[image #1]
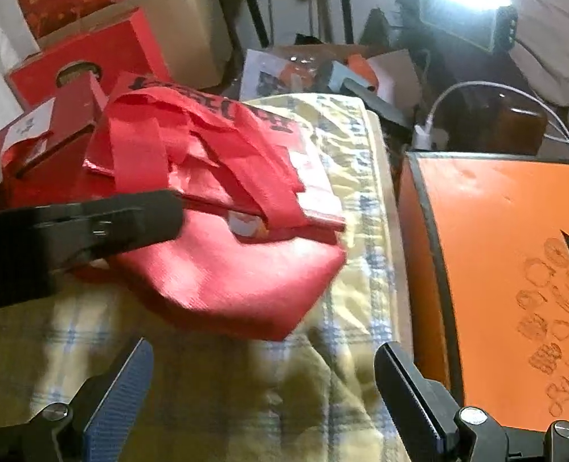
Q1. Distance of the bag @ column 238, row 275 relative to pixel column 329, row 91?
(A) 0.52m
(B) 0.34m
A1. A

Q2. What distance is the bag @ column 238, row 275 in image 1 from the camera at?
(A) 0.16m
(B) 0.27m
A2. A

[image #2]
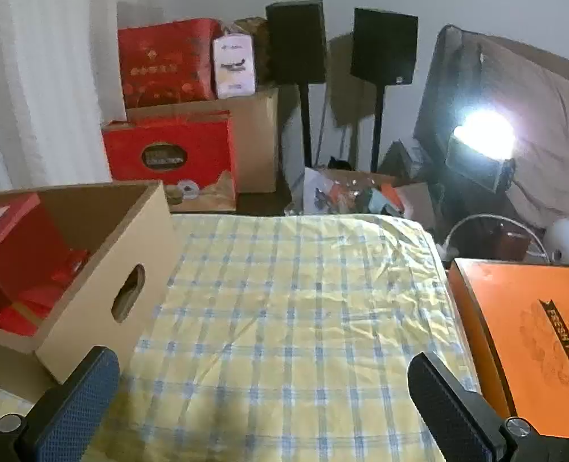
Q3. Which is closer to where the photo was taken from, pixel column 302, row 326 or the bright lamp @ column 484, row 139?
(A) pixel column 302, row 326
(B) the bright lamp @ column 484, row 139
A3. A

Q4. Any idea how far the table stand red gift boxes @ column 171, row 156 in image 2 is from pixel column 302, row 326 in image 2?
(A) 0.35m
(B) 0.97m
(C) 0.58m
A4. C

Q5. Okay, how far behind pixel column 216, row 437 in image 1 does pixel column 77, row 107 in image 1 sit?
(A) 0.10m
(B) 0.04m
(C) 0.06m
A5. B

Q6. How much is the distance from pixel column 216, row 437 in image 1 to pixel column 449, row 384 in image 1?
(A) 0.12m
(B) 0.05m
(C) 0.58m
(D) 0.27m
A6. A

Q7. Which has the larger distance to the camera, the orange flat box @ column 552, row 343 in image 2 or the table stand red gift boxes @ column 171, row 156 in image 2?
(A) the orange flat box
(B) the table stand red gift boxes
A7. B

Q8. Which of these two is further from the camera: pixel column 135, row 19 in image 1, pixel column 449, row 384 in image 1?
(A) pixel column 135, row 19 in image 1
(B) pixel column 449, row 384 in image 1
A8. A

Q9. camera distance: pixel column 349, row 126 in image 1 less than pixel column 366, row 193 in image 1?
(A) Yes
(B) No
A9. B

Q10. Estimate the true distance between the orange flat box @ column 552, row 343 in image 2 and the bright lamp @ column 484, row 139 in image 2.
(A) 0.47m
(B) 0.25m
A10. A

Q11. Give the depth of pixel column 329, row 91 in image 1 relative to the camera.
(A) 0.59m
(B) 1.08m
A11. A

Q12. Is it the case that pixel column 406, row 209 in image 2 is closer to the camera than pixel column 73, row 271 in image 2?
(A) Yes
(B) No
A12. B

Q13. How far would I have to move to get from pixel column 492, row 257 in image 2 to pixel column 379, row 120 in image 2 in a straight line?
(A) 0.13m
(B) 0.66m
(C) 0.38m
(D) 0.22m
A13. B

